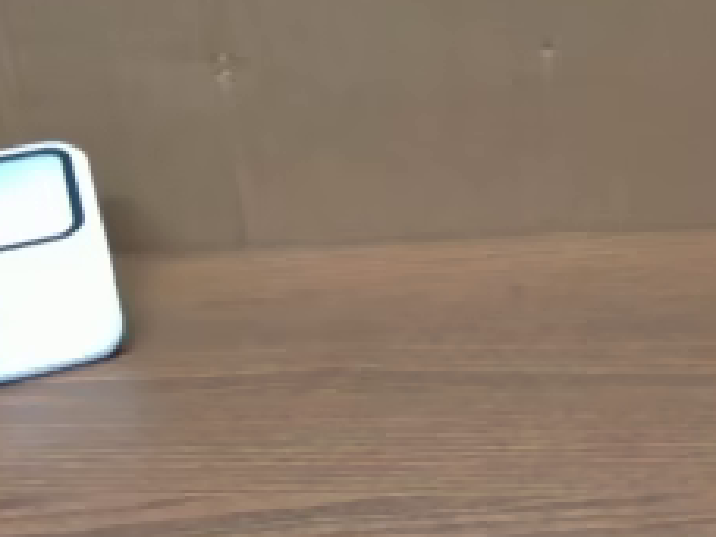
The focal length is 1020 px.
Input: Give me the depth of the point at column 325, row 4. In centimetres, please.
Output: Depth: 58.8 cm.
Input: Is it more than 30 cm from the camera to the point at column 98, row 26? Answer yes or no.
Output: Yes
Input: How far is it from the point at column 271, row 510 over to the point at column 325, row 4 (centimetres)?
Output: The distance is about 30.5 cm.
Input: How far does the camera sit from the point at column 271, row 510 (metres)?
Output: Around 0.413 m.
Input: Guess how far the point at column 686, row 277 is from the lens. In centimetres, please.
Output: About 55.3 cm from the camera.
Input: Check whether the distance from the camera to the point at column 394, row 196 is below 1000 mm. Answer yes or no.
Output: Yes
